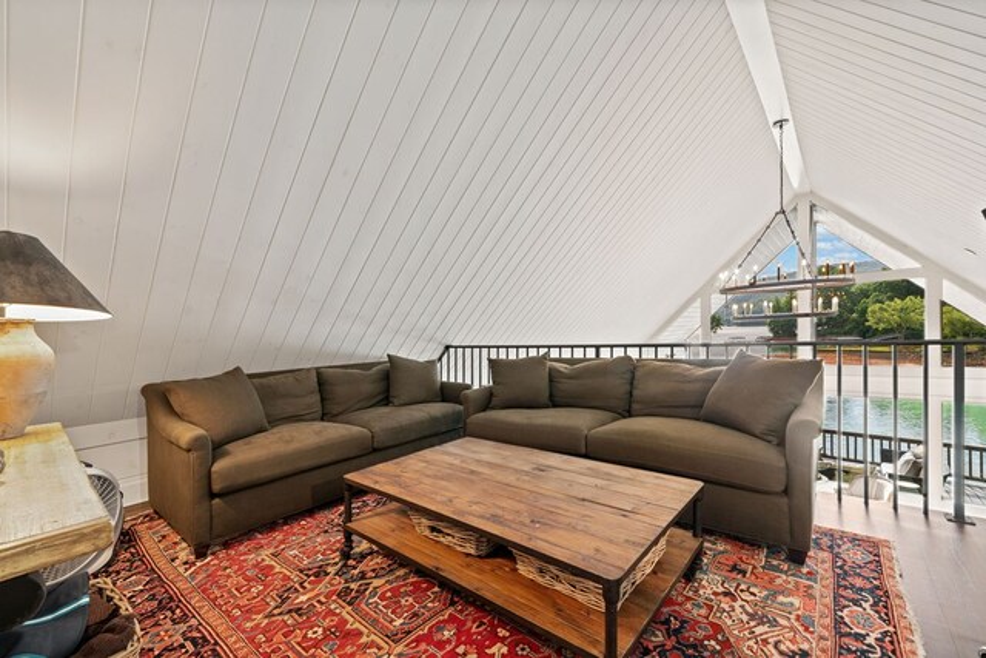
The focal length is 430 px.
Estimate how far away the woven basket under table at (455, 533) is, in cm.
185.4
